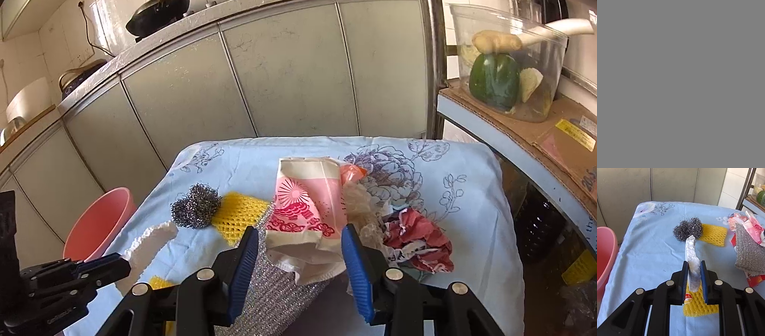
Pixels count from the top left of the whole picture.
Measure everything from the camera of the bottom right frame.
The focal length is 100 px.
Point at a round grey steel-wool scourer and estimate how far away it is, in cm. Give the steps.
Pixel: (688, 230)
Endpoints: (672, 232), (702, 226)
Size in the image = √((702 − 672)² + (232 − 226)²) = 31 px
Actual size ≈ 6.6 cm
Distance = focal length × actual size / size in the image = 100 × 6.6 / 31 = 21.3 cm
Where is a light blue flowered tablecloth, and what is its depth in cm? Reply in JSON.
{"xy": [649, 245], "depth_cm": 21.5}
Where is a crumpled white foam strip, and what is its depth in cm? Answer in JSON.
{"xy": [692, 258], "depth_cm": 13.3}
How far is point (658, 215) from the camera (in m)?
0.287
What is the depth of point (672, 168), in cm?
58.0
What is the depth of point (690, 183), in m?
0.764
